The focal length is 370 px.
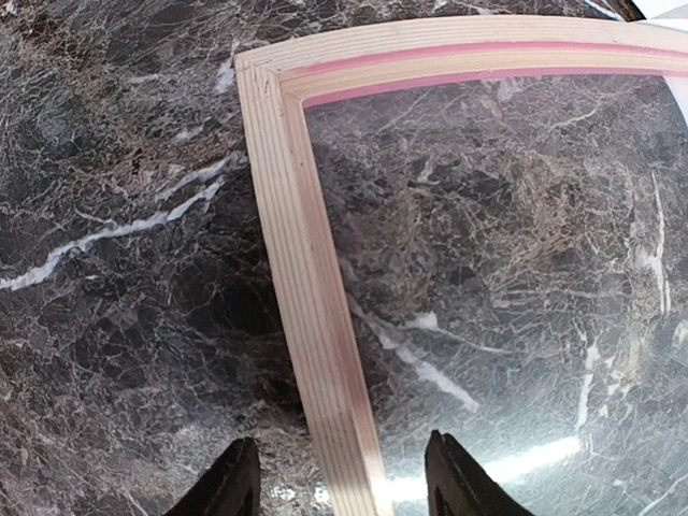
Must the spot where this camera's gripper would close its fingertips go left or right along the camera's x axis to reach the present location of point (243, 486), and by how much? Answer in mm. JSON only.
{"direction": "left", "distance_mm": 22}

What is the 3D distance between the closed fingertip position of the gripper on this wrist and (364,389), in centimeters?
3.8

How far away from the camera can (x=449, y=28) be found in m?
0.127

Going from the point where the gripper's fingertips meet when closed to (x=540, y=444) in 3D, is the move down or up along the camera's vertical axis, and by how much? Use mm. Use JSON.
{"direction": "down", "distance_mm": 24}

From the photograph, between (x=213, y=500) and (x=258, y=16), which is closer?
(x=213, y=500)

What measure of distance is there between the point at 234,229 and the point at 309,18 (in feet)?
0.325

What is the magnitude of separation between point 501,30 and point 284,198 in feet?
0.387

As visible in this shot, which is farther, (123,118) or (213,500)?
(123,118)

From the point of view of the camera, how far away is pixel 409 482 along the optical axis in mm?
127

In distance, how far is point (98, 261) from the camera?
0.135 meters

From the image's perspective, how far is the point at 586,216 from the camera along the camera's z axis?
13.2 cm

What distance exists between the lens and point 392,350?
13.0 centimetres

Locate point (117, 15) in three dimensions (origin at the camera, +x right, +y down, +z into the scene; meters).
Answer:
(-0.116, -0.130, 0.143)

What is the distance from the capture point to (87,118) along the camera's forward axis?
0.456 ft

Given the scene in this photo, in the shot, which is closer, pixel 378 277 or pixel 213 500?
pixel 213 500

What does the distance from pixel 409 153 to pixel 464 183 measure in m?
0.024

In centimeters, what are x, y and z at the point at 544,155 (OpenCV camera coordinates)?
(8.8, -4.4, 13.4)

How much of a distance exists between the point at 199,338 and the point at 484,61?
0.538 ft

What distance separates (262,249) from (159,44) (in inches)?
4.46

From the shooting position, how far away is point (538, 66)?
0.136m

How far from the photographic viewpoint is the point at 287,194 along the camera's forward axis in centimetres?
12.4

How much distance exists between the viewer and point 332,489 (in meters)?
0.116

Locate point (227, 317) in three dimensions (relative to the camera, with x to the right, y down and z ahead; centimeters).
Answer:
(-4.0, 2.2, 13.2)

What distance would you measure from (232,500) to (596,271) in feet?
0.509

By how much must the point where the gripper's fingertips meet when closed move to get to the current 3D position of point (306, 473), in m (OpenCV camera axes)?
(-0.013, 0.030, 0.035)
